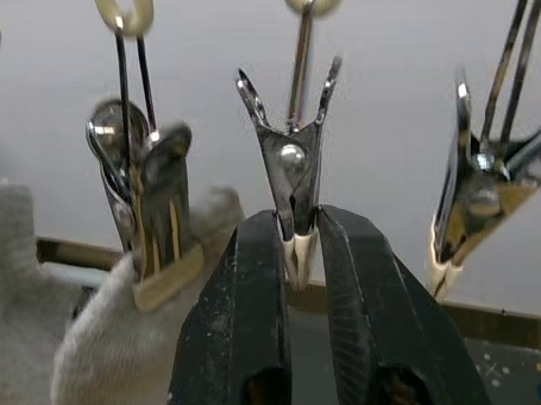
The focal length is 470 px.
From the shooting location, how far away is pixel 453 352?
0.217ft

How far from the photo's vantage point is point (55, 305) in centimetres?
14.4

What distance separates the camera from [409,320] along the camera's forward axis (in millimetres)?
69

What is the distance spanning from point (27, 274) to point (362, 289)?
111 millimetres

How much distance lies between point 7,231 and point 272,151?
0.09m

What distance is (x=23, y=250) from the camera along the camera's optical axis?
14.0cm

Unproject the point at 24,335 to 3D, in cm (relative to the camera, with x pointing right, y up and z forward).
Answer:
(-7.3, -4.0, 13.8)

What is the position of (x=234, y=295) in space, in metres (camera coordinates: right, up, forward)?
(-0.006, -0.014, 0.073)

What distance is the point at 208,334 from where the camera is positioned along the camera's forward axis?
68mm

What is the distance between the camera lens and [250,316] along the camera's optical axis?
0.226 feet

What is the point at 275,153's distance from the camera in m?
0.10

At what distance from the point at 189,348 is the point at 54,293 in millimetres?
96

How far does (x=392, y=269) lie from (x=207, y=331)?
0.104 feet

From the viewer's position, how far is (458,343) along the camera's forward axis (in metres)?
0.07

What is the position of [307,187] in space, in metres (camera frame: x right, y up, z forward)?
(0.008, 0.004, 0.104)

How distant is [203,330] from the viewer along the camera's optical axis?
6.9 centimetres
